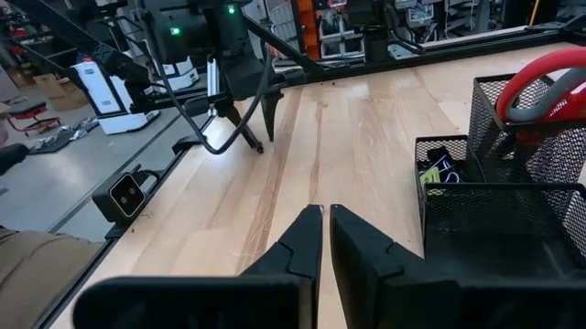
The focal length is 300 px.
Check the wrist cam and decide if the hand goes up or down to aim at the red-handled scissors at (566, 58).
Up

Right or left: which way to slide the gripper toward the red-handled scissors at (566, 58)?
Right

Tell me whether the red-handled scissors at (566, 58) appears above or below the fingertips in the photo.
Above

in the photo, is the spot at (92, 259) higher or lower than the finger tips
Lower

